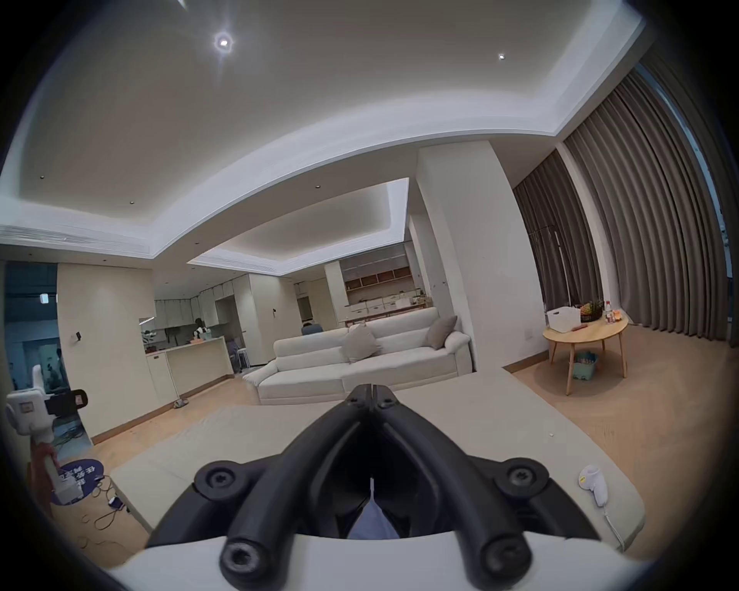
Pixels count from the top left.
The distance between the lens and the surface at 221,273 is 4.30 metres.
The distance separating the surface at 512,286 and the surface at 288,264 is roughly 5.57 metres.
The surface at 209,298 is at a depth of 5.29 metres.
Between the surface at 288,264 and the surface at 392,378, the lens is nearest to the surface at 392,378.
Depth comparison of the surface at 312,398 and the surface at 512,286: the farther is the surface at 312,398.
